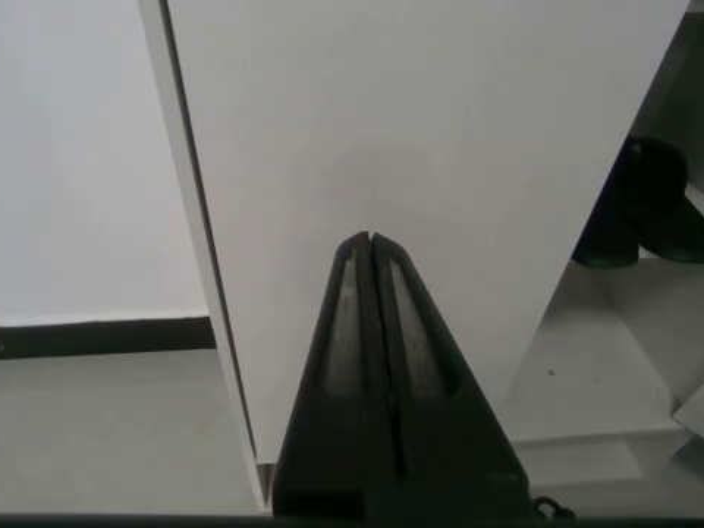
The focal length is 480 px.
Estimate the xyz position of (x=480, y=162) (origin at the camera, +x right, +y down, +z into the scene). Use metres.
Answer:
(0.079, -0.063, 0.300)

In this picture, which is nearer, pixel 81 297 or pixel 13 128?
pixel 13 128

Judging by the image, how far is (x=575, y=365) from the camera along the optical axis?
0.685 metres

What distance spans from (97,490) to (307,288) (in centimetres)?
56.2

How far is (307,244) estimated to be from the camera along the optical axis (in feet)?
1.053

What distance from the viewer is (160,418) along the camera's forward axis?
75.0cm

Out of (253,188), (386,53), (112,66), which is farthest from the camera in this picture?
(112,66)

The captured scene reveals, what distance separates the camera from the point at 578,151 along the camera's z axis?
0.304m

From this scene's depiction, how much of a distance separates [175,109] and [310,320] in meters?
0.186

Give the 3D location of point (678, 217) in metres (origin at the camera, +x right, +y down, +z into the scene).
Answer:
(0.342, -0.048, 0.515)

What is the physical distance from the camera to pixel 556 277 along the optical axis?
0.380 m

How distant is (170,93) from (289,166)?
75 mm

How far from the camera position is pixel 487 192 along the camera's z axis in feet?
1.036

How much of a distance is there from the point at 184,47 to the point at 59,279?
2.043ft

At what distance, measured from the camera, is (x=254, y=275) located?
33.2 cm

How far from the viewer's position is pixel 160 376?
0.801m

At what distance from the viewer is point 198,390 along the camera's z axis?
78.6cm

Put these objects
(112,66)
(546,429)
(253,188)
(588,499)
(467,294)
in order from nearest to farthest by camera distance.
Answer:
(253,188)
(467,294)
(112,66)
(546,429)
(588,499)

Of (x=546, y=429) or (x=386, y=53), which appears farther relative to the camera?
(x=546, y=429)

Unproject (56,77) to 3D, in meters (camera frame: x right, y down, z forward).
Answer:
(-0.335, -0.212, 0.528)

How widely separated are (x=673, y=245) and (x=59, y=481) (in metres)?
0.843

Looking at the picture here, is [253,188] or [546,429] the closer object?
[253,188]

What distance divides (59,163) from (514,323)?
57.1cm
